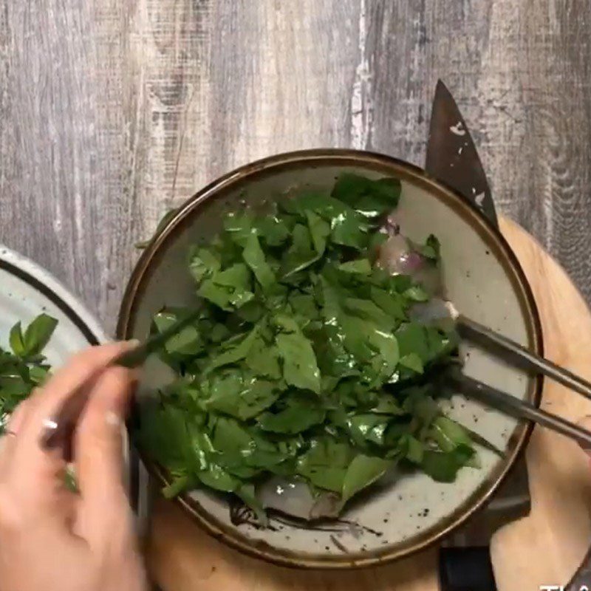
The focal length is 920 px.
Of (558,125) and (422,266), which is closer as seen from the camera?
(422,266)

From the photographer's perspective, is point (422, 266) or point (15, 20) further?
point (15, 20)

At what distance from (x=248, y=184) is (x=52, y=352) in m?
0.29

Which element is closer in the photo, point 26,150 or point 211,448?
point 211,448

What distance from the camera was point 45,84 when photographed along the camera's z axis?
996mm

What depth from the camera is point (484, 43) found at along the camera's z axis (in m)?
1.02

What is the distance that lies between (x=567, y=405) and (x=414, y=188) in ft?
0.87

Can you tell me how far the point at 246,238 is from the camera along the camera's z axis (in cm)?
77

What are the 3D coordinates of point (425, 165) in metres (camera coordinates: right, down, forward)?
(0.13, -0.13, 0.96)

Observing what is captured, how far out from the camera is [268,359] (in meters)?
0.75

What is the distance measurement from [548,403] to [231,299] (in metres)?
0.32

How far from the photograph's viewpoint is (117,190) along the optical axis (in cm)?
98

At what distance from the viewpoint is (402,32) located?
1016 mm

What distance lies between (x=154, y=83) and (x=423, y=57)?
0.97 ft

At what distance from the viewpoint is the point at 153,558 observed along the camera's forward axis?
0.82m

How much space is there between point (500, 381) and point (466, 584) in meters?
0.19

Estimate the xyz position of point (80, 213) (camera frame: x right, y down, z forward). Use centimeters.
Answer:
(-23, -9, 98)

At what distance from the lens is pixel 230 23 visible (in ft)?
3.30

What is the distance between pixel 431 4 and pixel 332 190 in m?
0.35

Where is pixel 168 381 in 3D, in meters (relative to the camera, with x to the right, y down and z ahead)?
(-0.11, 0.07, 0.79)

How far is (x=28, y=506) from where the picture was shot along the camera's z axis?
66 centimetres
